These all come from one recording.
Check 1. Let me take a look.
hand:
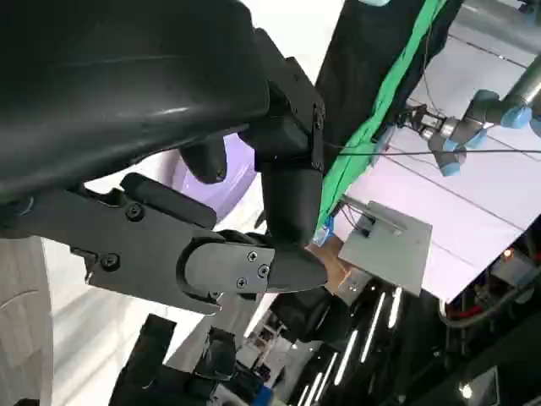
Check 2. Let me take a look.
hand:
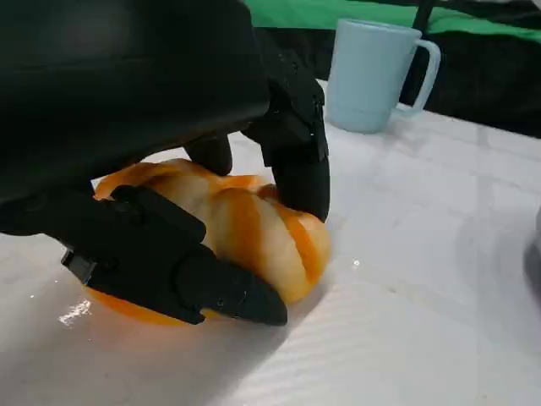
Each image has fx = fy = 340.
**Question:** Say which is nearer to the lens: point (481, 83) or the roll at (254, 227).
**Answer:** The roll at (254, 227)

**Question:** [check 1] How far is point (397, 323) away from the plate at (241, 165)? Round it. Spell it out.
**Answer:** Five hundred eighty-one centimetres

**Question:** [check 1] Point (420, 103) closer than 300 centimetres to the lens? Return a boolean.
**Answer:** True

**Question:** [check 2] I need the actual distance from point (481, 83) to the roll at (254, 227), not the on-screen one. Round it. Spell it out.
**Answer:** Sixty-five centimetres

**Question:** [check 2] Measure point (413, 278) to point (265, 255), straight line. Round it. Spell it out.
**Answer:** Ten centimetres

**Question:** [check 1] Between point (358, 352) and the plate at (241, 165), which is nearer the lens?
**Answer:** The plate at (241, 165)

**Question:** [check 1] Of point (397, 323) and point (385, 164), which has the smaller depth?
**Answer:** Point (385, 164)

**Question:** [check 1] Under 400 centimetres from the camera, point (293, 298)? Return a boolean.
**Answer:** True

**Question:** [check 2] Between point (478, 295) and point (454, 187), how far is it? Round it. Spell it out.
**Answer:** Thirteen centimetres

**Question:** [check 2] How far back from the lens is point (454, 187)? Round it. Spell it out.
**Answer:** Twenty-seven centimetres

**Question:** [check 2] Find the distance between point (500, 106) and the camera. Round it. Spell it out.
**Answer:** Fifty-nine centimetres

